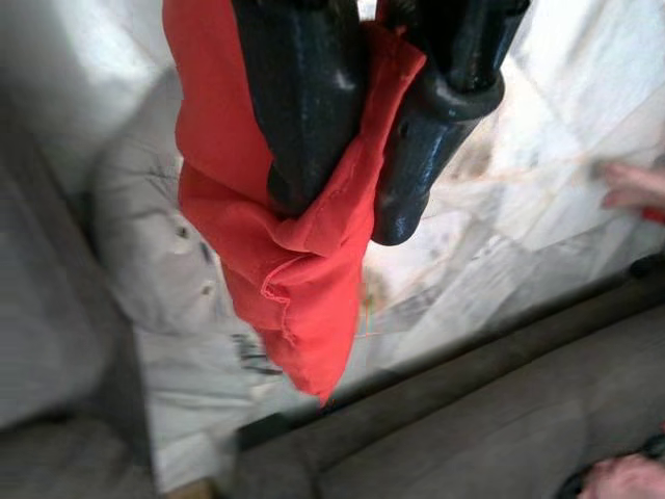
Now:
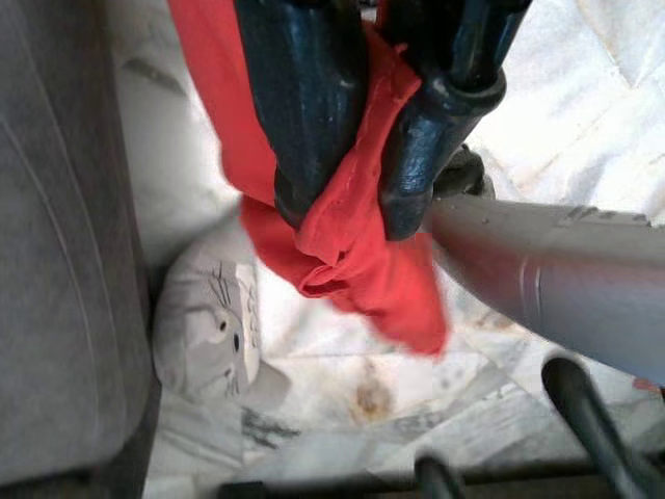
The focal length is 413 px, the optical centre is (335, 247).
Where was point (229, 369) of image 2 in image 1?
[207, 286]
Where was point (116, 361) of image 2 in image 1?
[52, 258]
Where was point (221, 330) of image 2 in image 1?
[183, 237]
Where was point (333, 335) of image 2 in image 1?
hidden
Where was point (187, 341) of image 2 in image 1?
[145, 255]
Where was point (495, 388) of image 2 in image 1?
[482, 244]
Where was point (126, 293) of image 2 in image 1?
[33, 169]
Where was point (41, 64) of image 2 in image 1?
out of view
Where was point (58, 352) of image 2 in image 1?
out of view
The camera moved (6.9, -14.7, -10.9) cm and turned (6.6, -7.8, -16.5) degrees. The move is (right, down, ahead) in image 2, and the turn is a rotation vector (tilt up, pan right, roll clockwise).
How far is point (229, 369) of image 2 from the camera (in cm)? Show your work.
Match in image 1: (207, 286)
Lens distortion: small
With the camera's turn undone = (207, 286) rotated by (-6.6, 7.8, 16.5) degrees = (252, 302)
Disparity in y = 302 − 369 = -67 px
Pixels from centre = 302 − 247 = 55 px
Depth = (focal length × move down − pixels from centre × move ahead) ÷ disparity = (413 × (-14.7) − 55 × (-10.9)) ÷ (-67) = (-6071.1 − (-599.5)) ÷ (-67) = -5471.6 ÷ (-67) = 81.7 cm
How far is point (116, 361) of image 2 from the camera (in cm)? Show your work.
Match in image 1: (52, 258)
Lens distortion: small
With the camera's turn undone = (52, 258) rotated by (-6.6, 7.8, 16.5) degrees = (129, 235)
Disparity in y = 235 − 361 = -126 px
Pixels from centre = 235 − 247 = -12 px
Depth = (focal length × move down − pixels from centre × move ahead) ÷ disparity = (413 × (-14.7) − (-12) × (-10.9)) ÷ (-126) = (-6071.1 − 130.8) ÷ (-126) = -6201.9 ÷ (-126) = 49.2 cm
